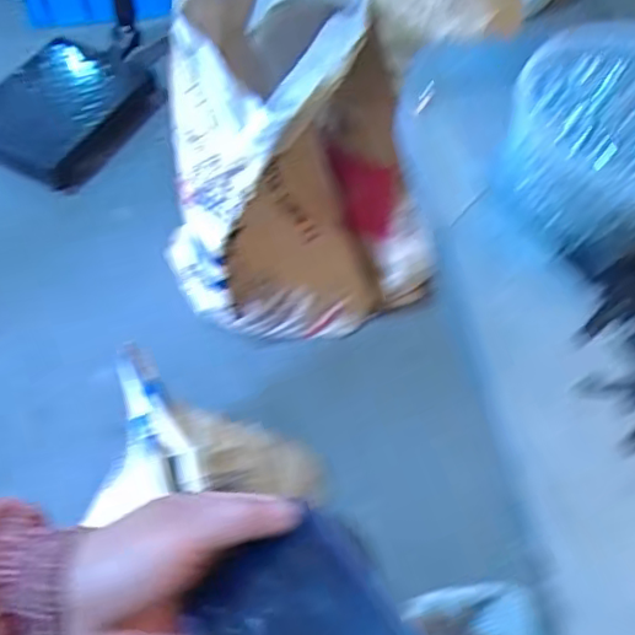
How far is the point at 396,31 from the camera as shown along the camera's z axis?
1.215 metres

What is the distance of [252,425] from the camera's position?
47.40 inches

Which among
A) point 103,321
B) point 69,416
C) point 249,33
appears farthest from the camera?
point 103,321

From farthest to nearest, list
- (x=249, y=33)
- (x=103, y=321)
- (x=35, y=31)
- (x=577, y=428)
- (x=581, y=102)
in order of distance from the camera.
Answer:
(x=35, y=31) → (x=103, y=321) → (x=249, y=33) → (x=581, y=102) → (x=577, y=428)

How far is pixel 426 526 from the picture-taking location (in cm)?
124.7

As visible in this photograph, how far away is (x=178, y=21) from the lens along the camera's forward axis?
1.032 m

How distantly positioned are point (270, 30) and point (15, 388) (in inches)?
32.45

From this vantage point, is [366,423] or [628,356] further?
[366,423]

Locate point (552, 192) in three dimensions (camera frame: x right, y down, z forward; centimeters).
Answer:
(14.6, -7.8, 44.6)

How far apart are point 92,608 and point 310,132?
1.028 meters

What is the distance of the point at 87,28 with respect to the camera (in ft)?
6.124

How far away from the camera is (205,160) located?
1.038m

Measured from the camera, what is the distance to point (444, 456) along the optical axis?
1297mm

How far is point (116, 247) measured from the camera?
4.942 ft

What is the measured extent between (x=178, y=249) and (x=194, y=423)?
471 mm

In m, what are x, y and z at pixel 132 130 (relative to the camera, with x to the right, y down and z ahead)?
(-0.475, -0.478, 1.781)

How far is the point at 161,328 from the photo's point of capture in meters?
1.399

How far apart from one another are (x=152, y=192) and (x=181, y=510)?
1.211m

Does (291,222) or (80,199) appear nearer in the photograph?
(291,222)

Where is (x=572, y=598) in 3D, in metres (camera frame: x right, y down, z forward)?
(0.118, 0.130, 0.336)

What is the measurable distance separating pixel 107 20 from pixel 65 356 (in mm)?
985

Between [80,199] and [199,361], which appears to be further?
[80,199]

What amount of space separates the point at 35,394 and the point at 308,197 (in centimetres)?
66.0
